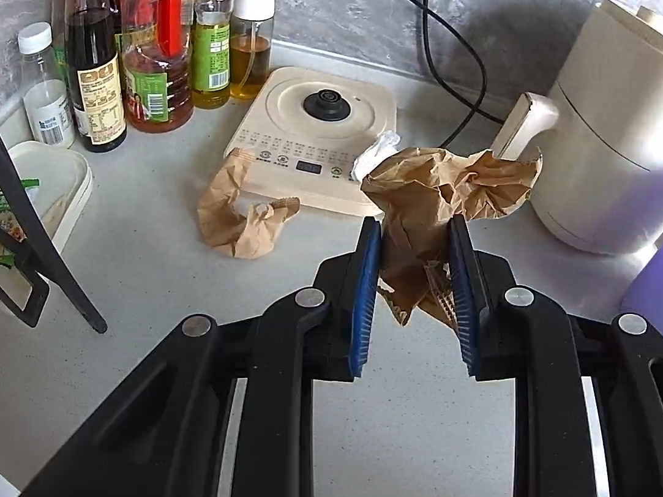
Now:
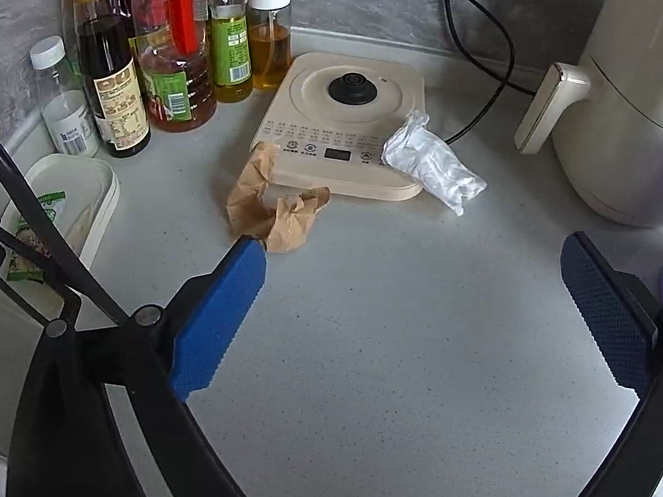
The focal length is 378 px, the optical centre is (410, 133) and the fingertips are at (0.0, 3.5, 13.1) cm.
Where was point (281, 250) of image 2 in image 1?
[249, 256]
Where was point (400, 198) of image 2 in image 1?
[367, 213]
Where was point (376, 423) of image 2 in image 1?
[337, 431]
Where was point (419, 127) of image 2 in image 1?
[389, 147]
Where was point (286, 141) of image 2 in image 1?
[260, 150]
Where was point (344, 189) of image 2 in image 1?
[314, 201]
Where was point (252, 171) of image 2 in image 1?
[225, 176]
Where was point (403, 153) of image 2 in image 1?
[373, 170]
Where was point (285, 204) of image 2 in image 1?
[255, 210]
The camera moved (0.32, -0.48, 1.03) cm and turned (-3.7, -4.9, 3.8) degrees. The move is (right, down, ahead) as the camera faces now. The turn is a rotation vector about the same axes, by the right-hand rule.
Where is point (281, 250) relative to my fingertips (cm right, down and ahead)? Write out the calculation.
Match in image 1: (249, 256)
Lens distortion: too large to triangulate
Depth by eye ≈ 27.5 cm
Right of the camera ≈ -10.2 cm
Down from the camera ≈ 9.2 cm
Offset = (right, down, depth) - fingertips = (-10.2, 9.2, 27.5) - (0.0, 3.5, 13.1) = (-10.2, 5.7, 14.4) cm
Would closing now pinch that exact spot? no
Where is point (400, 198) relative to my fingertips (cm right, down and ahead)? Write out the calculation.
Match in image 1: (367, 213)
Lens distortion: small
Corrected for the turn = (367, 213) rotated by (3.7, 4.9, -3.8) degrees = (404, 189)
Parallax in y = 189 - 198 = -9 px, too small to triangulate
Depth by eye ≈ 33.5 cm
Right of the camera = (x - centre x) × depth / focal length = (400 - 410) × 33.5 / 378 = -0.9 cm
Down from the camera = (y - centre y) × depth / focal length = (198 - 133) × 33.5 / 378 = 5.8 cm
Offset = (right, down, depth) - fingertips = (-0.9, 5.8, 33.5) - (0.0, 3.5, 13.1) = (-0.9, 2.3, 20.4) cm
Would closing now pinch that exact spot? no
